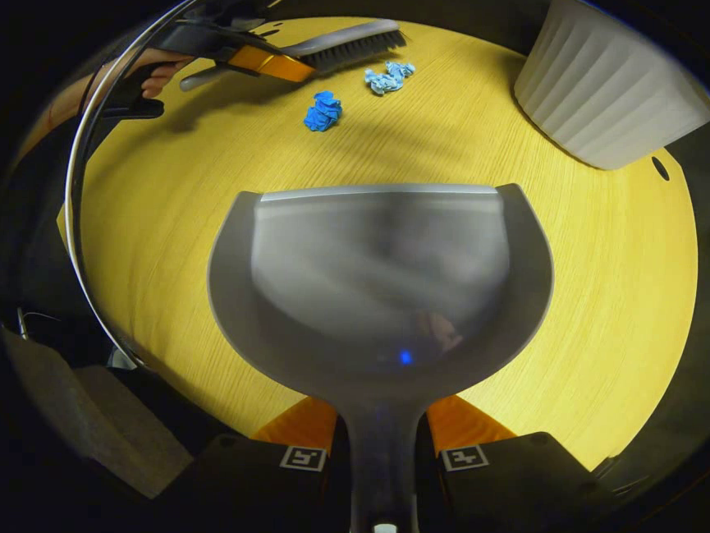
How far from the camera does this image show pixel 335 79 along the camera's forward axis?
211 mm

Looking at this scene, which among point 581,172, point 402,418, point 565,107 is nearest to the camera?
point 402,418

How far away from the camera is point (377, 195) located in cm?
16.7

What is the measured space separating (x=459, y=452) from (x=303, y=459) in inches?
2.00

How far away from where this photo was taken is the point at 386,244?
0.163 m

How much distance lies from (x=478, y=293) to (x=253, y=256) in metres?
0.149

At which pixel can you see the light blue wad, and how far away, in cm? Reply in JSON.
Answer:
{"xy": [389, 77], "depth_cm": 18.7}

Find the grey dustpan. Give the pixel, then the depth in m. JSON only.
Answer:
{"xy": [377, 278], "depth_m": 0.159}

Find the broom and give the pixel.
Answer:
(344,48)

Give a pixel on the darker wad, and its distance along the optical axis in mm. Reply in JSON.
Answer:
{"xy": [322, 112], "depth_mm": 180}

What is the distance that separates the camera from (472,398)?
152mm

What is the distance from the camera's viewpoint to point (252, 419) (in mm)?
167

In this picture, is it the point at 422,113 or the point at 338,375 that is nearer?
the point at 338,375

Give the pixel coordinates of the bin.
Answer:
(606,89)

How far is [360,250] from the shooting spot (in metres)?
0.165

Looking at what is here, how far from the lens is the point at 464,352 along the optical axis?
13.1 cm

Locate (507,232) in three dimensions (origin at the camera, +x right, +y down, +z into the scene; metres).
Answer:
(0.100, -0.026, 0.151)

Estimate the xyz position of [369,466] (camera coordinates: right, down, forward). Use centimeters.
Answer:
(0.3, 8.2, 6.8)

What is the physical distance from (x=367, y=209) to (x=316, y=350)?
0.105m

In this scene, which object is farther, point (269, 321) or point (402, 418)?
point (269, 321)

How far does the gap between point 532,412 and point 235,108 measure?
43.5 centimetres

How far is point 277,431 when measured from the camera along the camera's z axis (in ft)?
0.276
